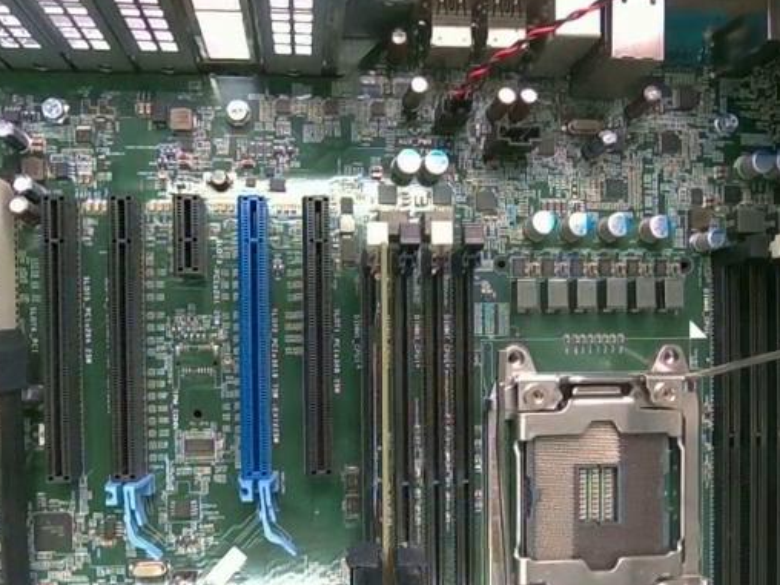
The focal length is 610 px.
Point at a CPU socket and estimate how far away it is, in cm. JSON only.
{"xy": [591, 452], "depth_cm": 20.8}
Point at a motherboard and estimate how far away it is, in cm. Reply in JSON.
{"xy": [324, 321], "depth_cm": 19.8}
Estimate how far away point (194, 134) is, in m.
0.20
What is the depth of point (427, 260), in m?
0.20
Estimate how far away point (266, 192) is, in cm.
20.2
